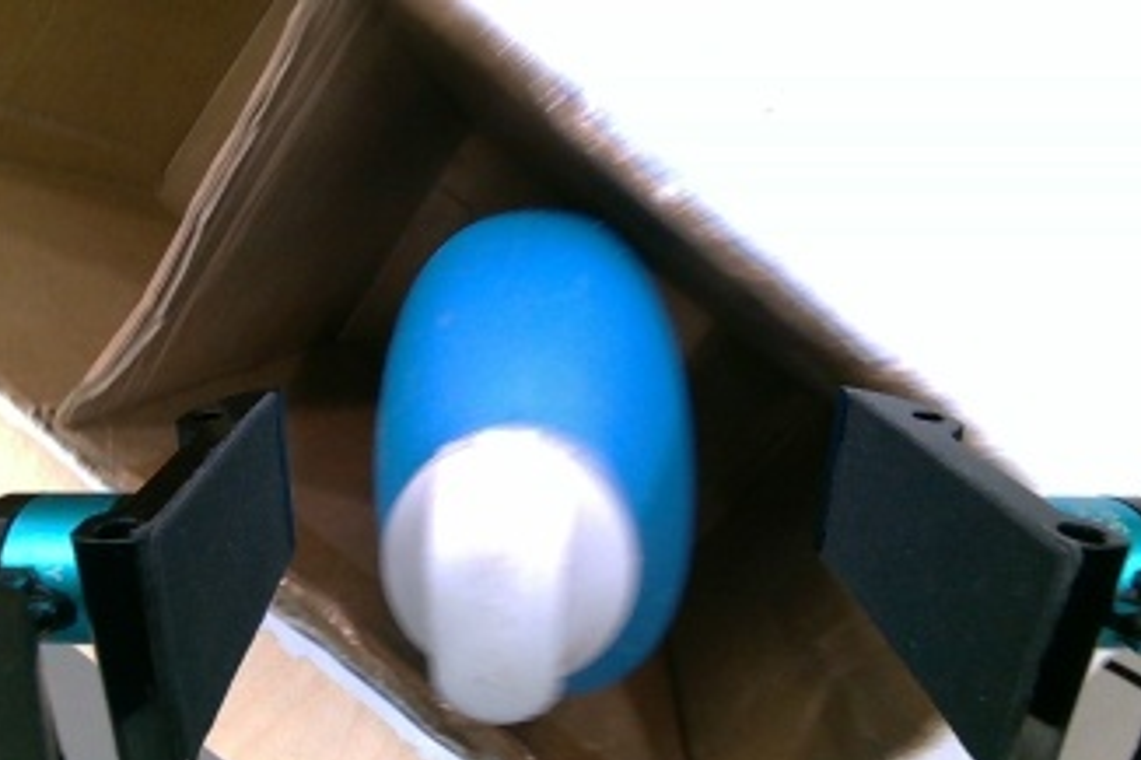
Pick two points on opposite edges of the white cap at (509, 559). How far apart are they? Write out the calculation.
Physical size: about 3.4 cm
Edge pixels: (446, 446), (573, 672)
Size in the image = sqrt((573 - 446)^2 + (672 - 446)^2) = 259 px
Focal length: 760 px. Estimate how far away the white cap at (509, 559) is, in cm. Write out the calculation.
Distance from the camera = focal length * physical size / size in the image = 760 * 3.4 / 259 = 10.0 cm
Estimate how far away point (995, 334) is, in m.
0.260
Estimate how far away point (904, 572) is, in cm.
8.5
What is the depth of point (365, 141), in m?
0.171
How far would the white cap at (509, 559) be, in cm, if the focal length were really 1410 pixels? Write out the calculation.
Distance from the camera = focal length * physical size / size in the image = 1410 * 3.4 / 259 = 18.5 cm
